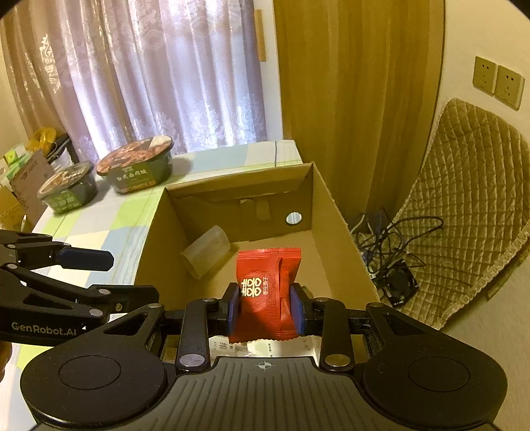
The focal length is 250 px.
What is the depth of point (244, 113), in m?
1.34
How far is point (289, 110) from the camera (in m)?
0.59
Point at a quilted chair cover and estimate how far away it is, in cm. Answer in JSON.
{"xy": [464, 206], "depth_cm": 46.9}
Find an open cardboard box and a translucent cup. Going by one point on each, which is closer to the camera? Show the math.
Open cardboard box: pixel (156, 239), depth ≈ 28.0 cm
Translucent cup: pixel (207, 252), depth ≈ 35.8 cm
Depths: 28.0 < 35.8
Answer: open cardboard box
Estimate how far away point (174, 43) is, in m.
1.01
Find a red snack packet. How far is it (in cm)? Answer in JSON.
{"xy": [267, 295], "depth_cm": 14.0}
